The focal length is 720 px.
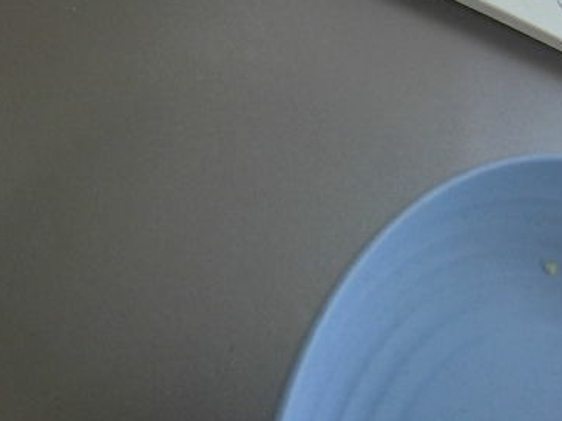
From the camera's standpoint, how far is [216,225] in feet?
0.90

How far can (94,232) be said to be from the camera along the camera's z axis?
0.25m

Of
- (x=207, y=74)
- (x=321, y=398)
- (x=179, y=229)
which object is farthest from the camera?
(x=207, y=74)

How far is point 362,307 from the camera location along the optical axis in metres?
0.19

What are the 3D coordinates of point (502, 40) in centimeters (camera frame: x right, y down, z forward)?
(11.5, -8.9, 38.9)

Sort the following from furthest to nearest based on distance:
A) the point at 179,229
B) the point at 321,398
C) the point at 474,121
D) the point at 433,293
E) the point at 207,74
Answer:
1. the point at 474,121
2. the point at 207,74
3. the point at 179,229
4. the point at 433,293
5. the point at 321,398

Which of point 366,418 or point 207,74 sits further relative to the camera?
point 207,74

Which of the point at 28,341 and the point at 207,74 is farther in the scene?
the point at 207,74

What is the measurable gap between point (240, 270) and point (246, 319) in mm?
19

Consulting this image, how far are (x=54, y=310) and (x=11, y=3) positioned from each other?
4.43 inches

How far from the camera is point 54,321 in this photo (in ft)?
0.76

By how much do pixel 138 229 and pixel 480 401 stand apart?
0.415 feet

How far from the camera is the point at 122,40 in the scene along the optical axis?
0.890ft

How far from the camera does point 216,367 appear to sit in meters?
0.26

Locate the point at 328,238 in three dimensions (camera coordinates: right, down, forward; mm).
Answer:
(19, 11, 300)

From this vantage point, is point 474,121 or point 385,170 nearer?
point 385,170

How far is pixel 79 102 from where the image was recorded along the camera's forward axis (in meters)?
0.26

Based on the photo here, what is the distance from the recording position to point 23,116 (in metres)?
0.24

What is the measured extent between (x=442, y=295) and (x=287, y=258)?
0.09 meters

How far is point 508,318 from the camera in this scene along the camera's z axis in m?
0.21

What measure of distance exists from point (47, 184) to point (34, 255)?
0.084 feet

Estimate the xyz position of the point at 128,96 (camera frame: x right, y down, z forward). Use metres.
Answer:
(-0.058, -0.043, 0.267)

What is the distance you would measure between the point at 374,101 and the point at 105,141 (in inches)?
5.18
